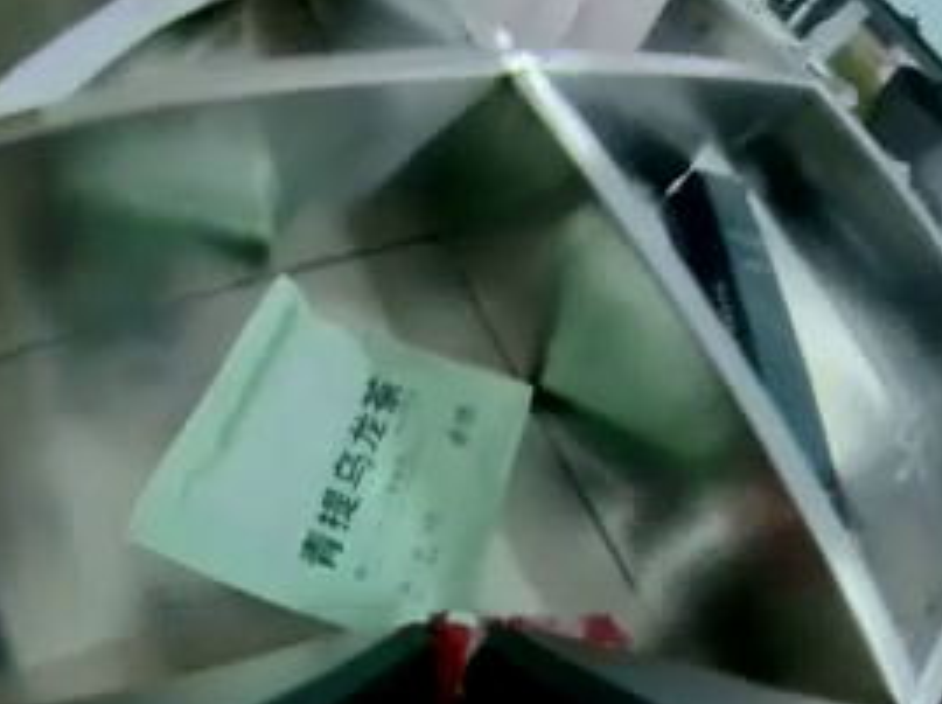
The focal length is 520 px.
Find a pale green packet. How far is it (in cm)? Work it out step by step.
Pixel: (334, 457)
Edges: (198, 407), (493, 535)
Size in the image = √((493 - 198)² + (535 - 407)²) = 322 px
Actual size ≈ 9.0 cm
Depth = focal length × actual size / size in the image = 520 × 9.0 / 322 = 14.5 cm
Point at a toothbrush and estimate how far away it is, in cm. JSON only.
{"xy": [96, 40], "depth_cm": 16.7}
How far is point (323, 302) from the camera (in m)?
0.160
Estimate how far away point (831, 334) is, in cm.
24.9
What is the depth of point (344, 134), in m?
0.129
